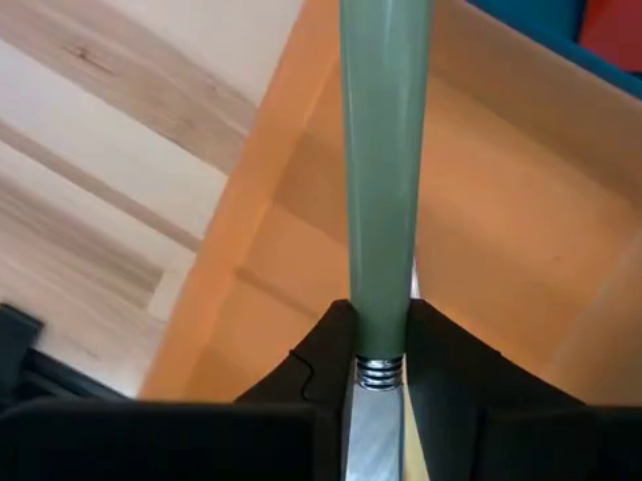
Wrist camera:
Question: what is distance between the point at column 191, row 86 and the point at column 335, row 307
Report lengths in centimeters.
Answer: 14.9 cm

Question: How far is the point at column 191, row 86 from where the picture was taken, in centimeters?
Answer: 20.1 cm

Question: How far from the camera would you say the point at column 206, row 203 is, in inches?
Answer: 8.4 in

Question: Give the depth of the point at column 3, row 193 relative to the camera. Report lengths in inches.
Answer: 8.8 in

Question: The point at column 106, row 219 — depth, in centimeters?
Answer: 22.1 cm

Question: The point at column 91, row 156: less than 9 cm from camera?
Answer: Nope

